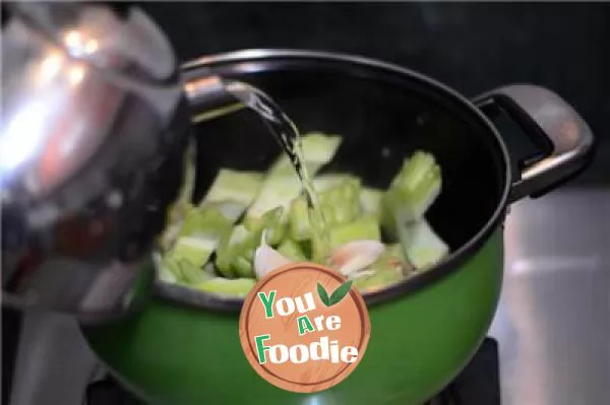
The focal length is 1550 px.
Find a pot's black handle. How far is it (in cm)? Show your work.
Position in the image: (543, 132)
Endpoints: (512, 85), (568, 179)
Size in the image = sqrt((568 - 512)^2 + (179 - 85)^2) = 109 px
Real size: about 5.9 cm
Distance from the camera = focal length * real size / size in the image = 1550 * 5.9 / 109 = 83.9 cm
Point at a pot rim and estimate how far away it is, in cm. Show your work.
Position in the image: (404, 283)
Endpoints: (157, 280), (510, 183)
Size in the image = sqrt((510 - 157)^2 + (280 - 183)^2) = 366 px
Real size: about 17.6 cm
Distance from the camera = focal length * real size / size in the image = 1550 * 17.6 / 366 = 74.5 cm
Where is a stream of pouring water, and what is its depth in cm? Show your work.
Position in the image: (293, 153)
Endpoints: (252, 86), (329, 245)
Size in the image = sqrt((329 - 252)^2 + (245 - 86)^2) = 177 px
Real size: about 9.7 cm
Distance from the camera = focal length * real size / size in the image = 1550 * 9.7 / 177 = 84.9 cm
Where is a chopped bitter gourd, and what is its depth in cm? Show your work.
Position in the image: (287, 175)
Endpoints: (247, 215), (337, 136)
Size in the image = sqrt((337 - 247)^2 + (215 - 136)^2) = 120 px
Real size: about 7.1 cm
Distance from the camera = focal length * real size / size in the image = 1550 * 7.1 / 120 = 91.7 cm
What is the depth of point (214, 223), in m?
0.88
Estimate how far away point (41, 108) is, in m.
0.65
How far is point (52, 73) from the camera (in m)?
0.65
